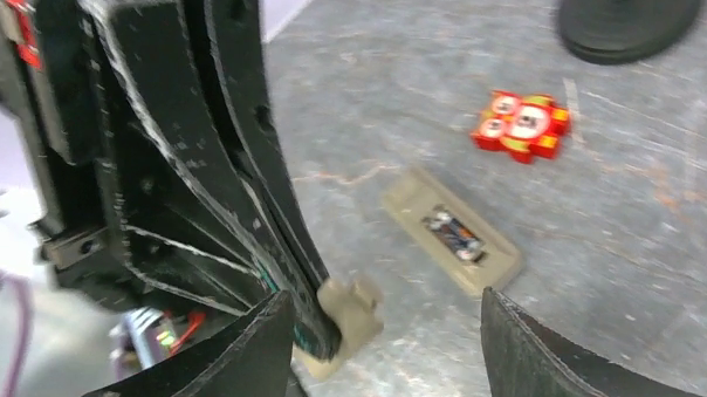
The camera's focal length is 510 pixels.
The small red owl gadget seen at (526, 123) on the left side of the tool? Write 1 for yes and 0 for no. 0
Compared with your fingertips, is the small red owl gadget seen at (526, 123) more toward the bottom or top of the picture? top
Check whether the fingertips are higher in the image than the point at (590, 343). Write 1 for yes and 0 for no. 1
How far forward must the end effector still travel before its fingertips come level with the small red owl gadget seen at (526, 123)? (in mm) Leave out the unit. 247
